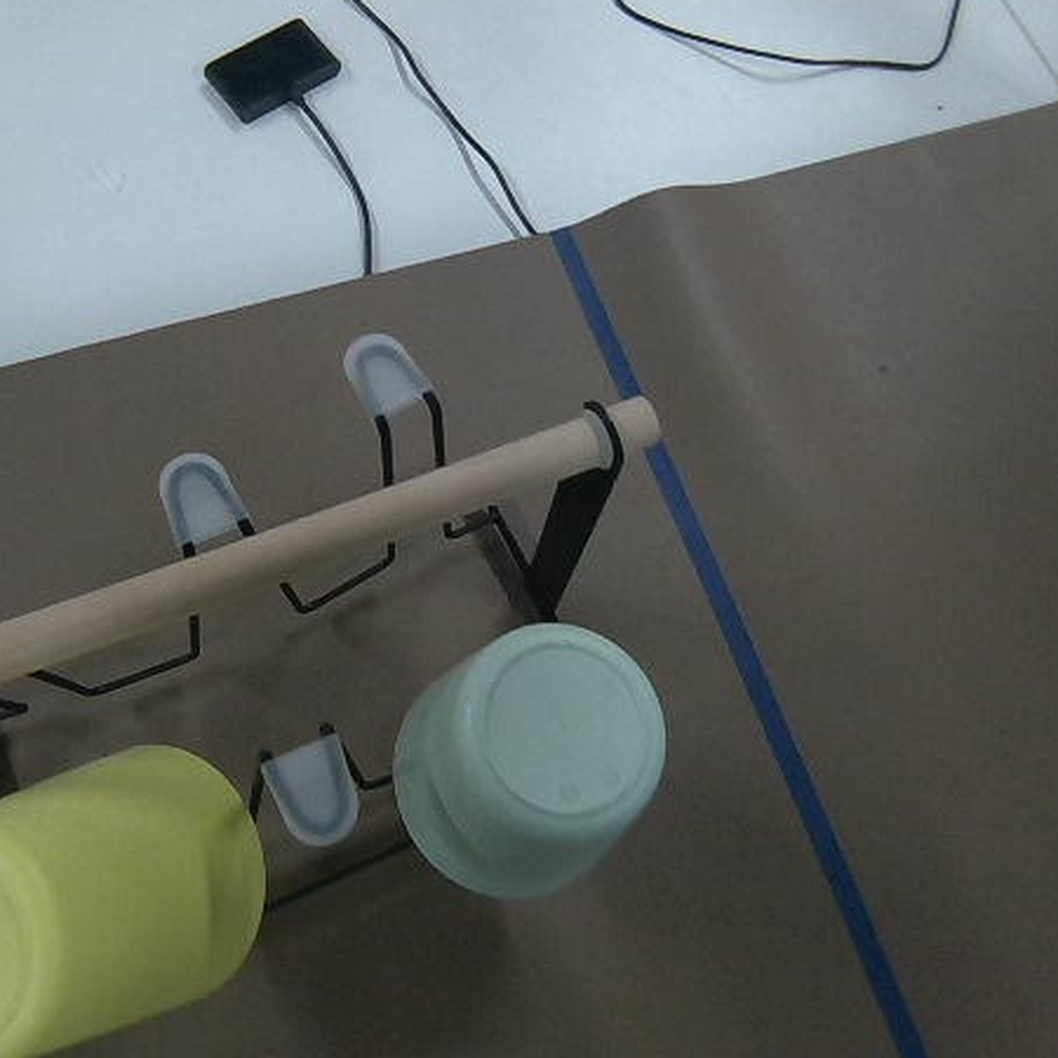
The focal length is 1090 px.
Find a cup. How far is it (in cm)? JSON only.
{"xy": [530, 753], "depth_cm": 26.6}
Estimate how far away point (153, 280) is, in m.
0.63
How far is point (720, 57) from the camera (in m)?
0.70
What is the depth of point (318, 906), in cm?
40.0
